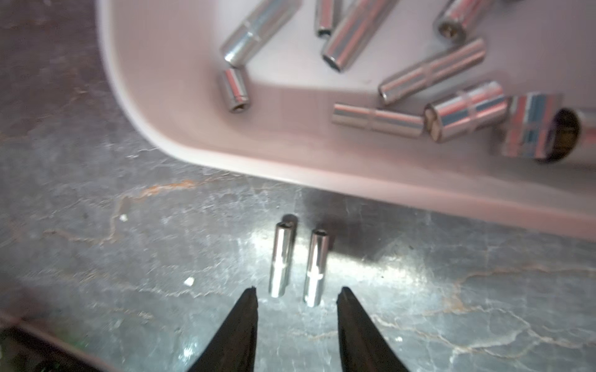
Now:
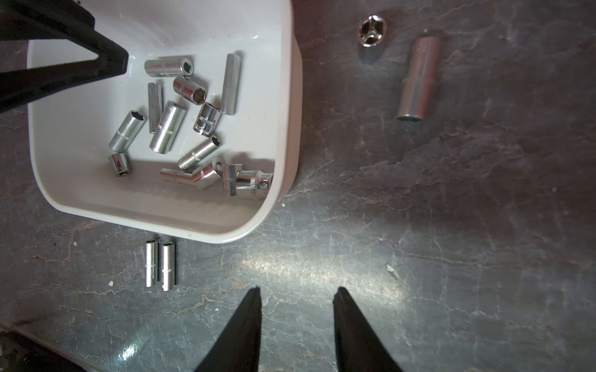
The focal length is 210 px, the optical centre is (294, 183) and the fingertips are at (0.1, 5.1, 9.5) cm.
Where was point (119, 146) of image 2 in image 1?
[240, 55]
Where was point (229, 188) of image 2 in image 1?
[522, 142]
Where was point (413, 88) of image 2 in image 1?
out of view
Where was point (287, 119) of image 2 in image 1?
out of view
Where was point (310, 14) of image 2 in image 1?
out of view
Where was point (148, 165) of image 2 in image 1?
[290, 95]
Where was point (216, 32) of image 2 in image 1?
out of view
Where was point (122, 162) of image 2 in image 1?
[236, 86]
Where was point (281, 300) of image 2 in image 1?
[545, 339]
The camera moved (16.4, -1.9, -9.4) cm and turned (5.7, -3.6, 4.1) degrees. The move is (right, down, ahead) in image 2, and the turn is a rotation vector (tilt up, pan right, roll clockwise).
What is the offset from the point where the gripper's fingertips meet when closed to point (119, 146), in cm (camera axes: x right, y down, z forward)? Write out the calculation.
Match in image 1: (240, 55)
Lens distortion: small
Without the rotation = (240, 55) rotated by (-5.7, 3.6, -4.1) degrees = (249, 87)
Disparity in x = 249 - 119 = 130 px
Pixels from centre = 249 - 294 = -45 px
Depth = (focal length * move right - pixels from centre * move ahead) / disparity = (210 * 16.4 - (-45) * (-9.4)) / 130 = (3444 - 423) / 130 = 3021 / 130 = 23.2 cm
Right of the camera ≈ -19.3 cm
Down from the camera ≈ -3.8 cm
Offset = (right, down, depth) - fingertips = (-19.3, -3.8, 23.2) - (0.1, 5.1, 9.5) = (-19.4, -8.9, 13.7) cm
If I closed now, would that point be between the fingertips? no
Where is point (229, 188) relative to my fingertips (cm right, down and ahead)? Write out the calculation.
Match in image 1: (522, 142)
Lens distortion: small
Without the rotation = (522, 142) rotated by (-5.7, 3.6, -4.1) degrees = (545, 144)
Disparity in x = 545 - 229 = 316 px
Pixels from centre = 545 - 294 = 251 px
Depth = (focal length * move right - pixels from centre * move ahead) / disparity = (210 * 16.4 - 251 * (-9.4)) / 316 = (3444 - (-2359.4)) / 316 = 5803.4 / 316 = 18.4 cm
Right of the camera = (x - centre x) * depth / focal length = (229 - 294) * 18.4 / 210 = -5.7 cm
Down from the camera = (y - centre y) * depth / focal length = (188 - 183) * 18.4 / 210 = 0.4 cm
Offset = (right, down, depth) - fingertips = (-5.7, 0.4, 18.4) - (0.1, 5.1, 9.5) = (-5.8, -4.7, 8.9) cm
If I closed now, would that point be between the fingertips? no
